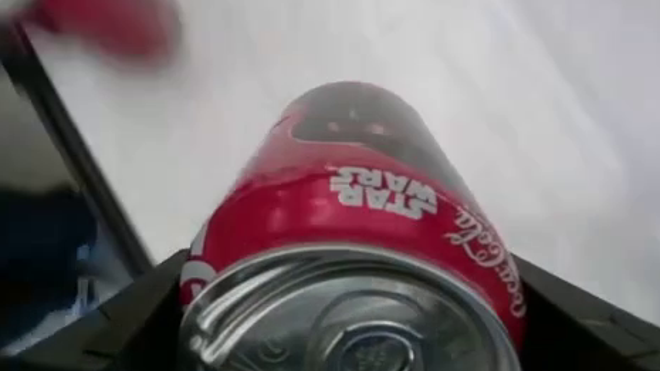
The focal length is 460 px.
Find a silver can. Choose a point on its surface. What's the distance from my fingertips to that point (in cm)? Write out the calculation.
Where the fingertips would meet: pixel (348, 274), depth: about 10.9 cm
Silver can: pixel (349, 350), depth: about 7.1 cm
Ahead = object depth - fingertip depth = 7.1 - 10.9 = -3.8 cm
Right of the fingertips: about -0.4 cm
Down from the fingertips: about 0.5 cm
Straight-line distance = sqrt(ahead^2 + right^2 + down^2) = sqrt((-3.8)^2 + (-0.4)^2 + 0.5^2) = 3.9 cm
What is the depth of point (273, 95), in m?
0.306
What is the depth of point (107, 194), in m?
0.337
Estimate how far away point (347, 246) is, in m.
0.069
